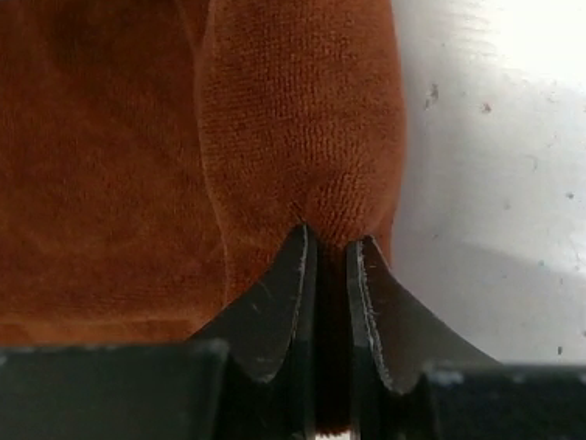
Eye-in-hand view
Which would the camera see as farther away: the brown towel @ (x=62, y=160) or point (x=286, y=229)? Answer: The brown towel @ (x=62, y=160)
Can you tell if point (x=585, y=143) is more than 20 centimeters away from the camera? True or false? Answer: False
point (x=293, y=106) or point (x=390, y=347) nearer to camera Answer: Point (x=390, y=347)
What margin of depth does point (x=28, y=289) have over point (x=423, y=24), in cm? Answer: 5.7 centimeters
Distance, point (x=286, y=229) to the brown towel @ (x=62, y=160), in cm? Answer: 9.4 centimeters
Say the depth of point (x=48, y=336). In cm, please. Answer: 22.6 centimeters
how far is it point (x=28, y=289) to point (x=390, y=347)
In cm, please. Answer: 17.1 centimeters
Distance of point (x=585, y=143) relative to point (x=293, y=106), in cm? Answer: 7.6 centimeters
